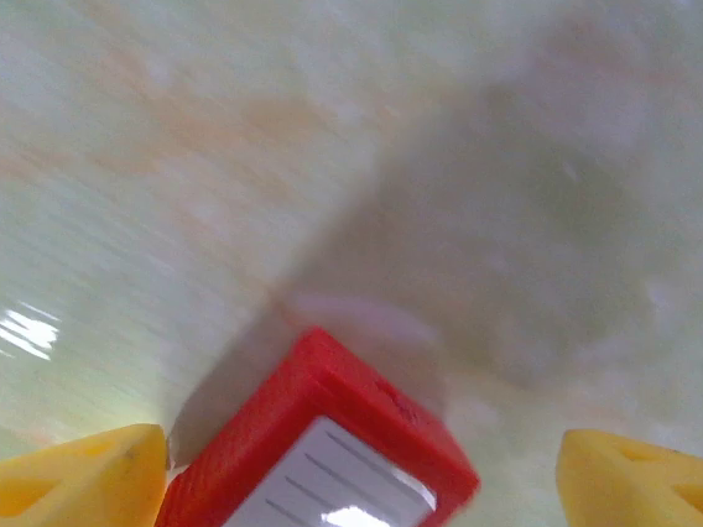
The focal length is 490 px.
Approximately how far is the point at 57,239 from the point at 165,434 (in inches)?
1.61

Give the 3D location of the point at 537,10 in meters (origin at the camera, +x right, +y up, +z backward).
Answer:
(0.034, 0.046, -0.087)

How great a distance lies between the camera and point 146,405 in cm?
9.1

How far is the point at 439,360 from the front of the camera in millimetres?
99

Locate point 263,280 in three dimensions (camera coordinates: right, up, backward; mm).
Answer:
(-16, -3, -89)

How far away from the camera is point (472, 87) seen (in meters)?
0.088

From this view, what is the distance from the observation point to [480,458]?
10.5 cm

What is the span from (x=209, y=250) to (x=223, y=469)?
37 mm

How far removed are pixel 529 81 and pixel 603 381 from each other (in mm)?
67

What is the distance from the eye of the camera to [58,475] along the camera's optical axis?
6.6cm

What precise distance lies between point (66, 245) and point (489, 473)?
0.096 m

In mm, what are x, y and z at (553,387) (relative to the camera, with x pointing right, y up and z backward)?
(44, -27, -105)

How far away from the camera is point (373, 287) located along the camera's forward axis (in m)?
0.093

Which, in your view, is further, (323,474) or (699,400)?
(699,400)

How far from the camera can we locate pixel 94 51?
3.04 inches

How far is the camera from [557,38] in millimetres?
89

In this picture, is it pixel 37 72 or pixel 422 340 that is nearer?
pixel 37 72

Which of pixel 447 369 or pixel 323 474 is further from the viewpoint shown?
pixel 447 369

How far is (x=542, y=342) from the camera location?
0.334 feet

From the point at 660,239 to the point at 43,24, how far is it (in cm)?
12.0

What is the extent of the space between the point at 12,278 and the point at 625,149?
116mm
